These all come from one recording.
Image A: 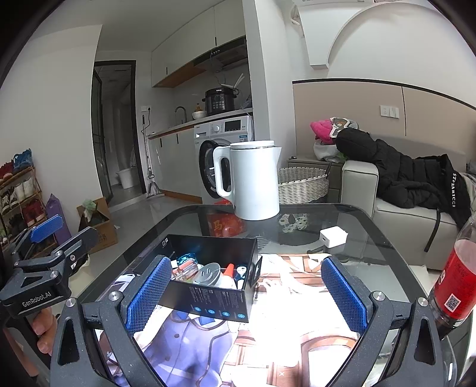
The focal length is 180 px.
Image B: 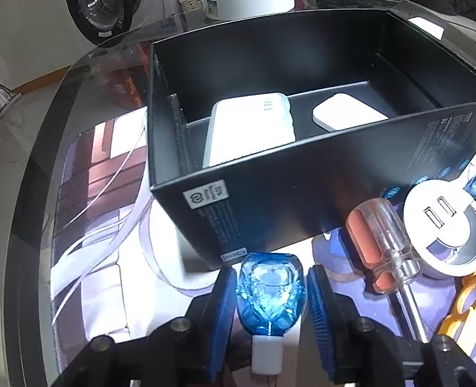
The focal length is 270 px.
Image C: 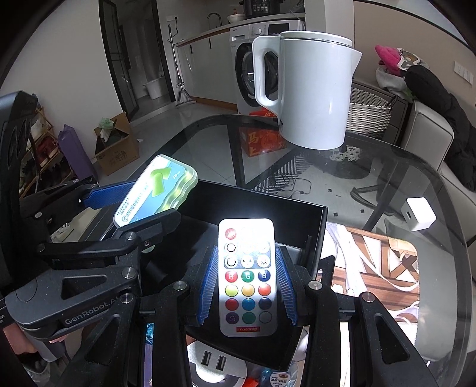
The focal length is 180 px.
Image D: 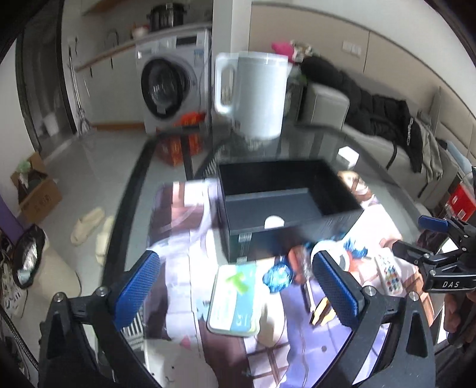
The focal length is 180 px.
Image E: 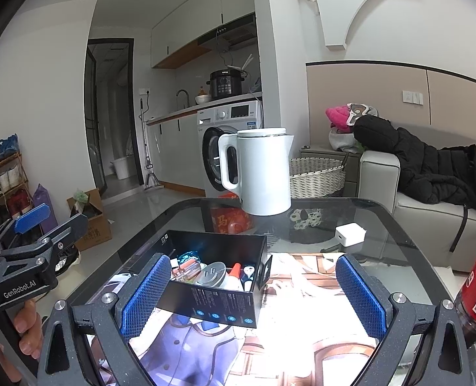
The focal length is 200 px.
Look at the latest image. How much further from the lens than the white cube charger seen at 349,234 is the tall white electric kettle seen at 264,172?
0.146 metres
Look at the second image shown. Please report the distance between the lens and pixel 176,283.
0.133 metres
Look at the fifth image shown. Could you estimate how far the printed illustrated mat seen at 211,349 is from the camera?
0.185 metres
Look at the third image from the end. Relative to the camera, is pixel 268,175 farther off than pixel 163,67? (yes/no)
No
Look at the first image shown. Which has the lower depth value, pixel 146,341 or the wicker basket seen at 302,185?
Pixel 146,341
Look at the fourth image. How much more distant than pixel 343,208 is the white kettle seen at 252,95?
0.152 metres
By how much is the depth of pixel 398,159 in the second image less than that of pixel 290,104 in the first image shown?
1.305 metres
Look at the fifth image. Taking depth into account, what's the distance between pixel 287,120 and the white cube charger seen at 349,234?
1.064 metres
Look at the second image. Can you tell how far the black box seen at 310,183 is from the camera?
0.093 metres
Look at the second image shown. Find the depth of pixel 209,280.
0.132 metres
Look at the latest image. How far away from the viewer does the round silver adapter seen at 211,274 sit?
0.273 metres
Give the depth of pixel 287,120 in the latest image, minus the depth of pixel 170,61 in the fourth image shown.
0.432 metres
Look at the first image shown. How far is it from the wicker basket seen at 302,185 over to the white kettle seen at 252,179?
0.537 metres
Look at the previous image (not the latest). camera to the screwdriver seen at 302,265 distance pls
0.194 metres
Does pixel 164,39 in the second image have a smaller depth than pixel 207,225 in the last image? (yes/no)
Yes
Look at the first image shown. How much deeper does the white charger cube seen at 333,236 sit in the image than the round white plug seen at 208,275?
0.102 metres
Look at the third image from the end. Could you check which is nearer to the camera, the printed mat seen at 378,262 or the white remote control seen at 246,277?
The white remote control
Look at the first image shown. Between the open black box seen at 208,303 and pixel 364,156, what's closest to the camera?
The open black box seen at 208,303
